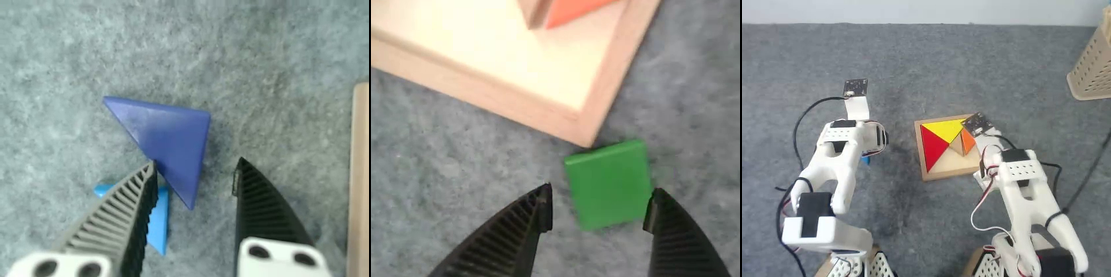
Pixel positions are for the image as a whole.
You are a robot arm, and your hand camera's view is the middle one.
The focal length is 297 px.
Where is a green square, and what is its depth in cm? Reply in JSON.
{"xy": [610, 183], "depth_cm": 12.8}
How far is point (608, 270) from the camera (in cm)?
15.4
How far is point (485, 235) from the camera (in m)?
0.094
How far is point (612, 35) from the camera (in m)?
0.114
